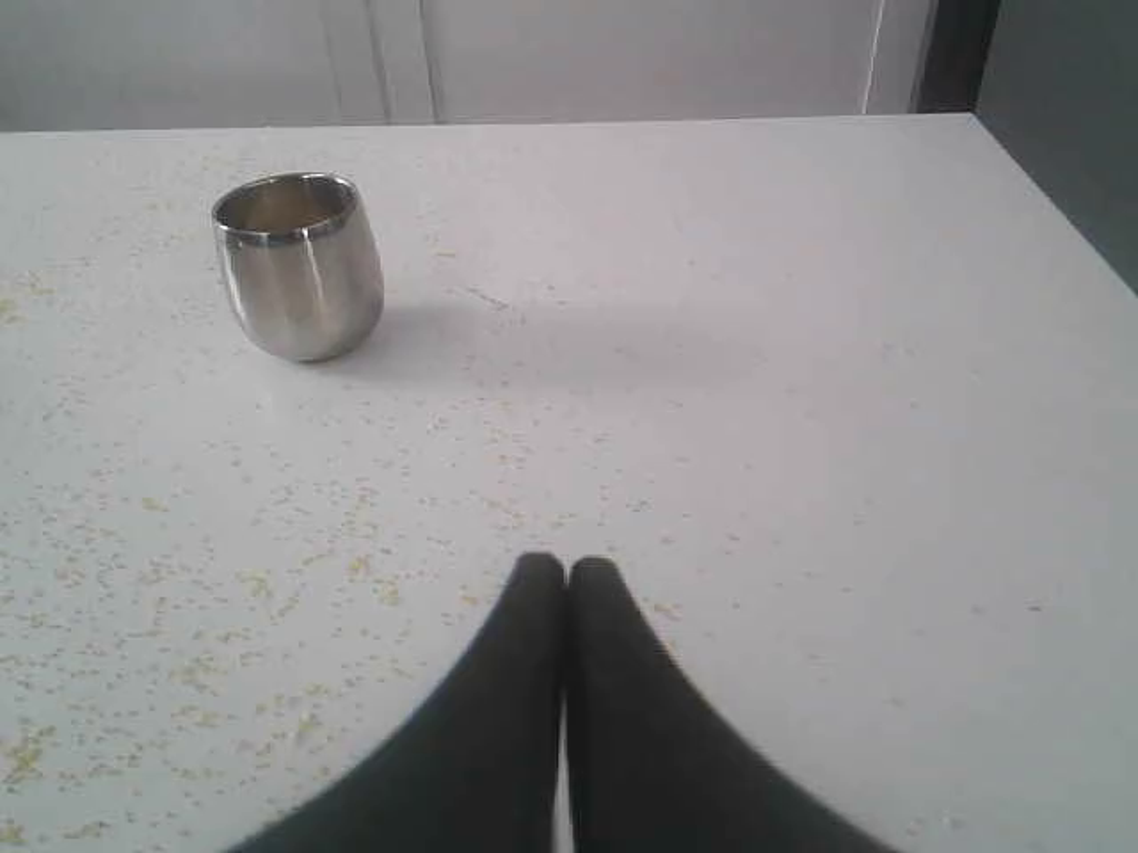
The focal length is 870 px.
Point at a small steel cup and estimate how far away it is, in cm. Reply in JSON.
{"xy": [297, 256], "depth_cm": 39.9}
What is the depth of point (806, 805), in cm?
6.6
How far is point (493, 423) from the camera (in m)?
0.410
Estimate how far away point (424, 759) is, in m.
0.068
